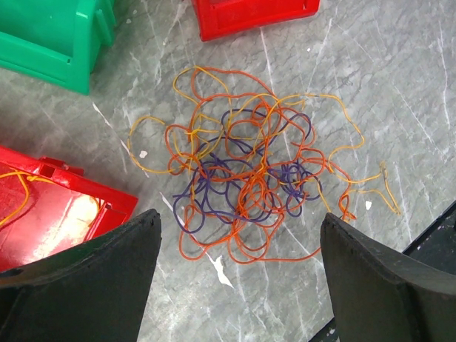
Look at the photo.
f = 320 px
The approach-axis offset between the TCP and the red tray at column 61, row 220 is 62 mm.
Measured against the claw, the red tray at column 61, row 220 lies left.
